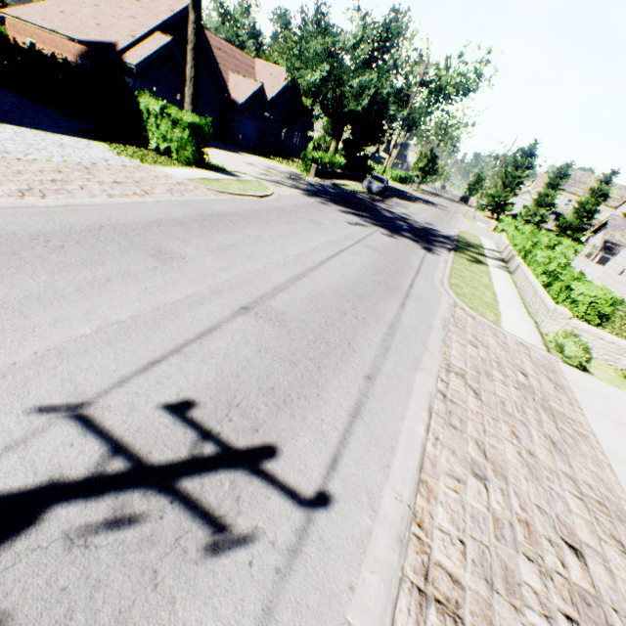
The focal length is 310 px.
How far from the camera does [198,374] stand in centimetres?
432

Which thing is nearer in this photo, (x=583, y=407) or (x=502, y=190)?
(x=583, y=407)

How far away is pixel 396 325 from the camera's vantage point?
297 inches

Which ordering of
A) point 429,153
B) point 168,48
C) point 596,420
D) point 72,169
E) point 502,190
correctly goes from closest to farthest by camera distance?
point 596,420, point 72,169, point 168,48, point 502,190, point 429,153

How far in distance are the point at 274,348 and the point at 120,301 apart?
8.58 feet

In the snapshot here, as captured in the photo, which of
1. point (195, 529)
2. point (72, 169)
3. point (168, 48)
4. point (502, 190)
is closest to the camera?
point (195, 529)

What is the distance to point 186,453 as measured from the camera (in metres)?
3.34

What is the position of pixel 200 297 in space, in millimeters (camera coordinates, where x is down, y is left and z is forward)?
(-288, 2144, 5941)

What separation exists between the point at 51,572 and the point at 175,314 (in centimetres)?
356

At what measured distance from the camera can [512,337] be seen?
360 inches

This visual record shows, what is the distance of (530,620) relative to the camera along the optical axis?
2973mm

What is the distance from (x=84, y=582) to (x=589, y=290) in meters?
13.7

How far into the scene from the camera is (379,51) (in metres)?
29.8

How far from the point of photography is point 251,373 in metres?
4.66

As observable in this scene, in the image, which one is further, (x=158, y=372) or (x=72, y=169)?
(x=72, y=169)

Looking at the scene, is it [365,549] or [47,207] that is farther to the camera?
[47,207]

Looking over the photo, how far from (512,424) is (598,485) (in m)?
1.38

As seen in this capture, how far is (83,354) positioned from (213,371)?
1.62 metres

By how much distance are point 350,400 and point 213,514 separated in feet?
8.14

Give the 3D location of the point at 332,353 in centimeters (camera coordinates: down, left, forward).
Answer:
(74, -35, 573)

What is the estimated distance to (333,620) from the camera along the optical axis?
254 centimetres

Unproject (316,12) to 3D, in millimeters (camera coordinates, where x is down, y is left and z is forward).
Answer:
(-28107, -320, 29250)

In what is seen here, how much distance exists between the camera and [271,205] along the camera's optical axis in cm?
1368
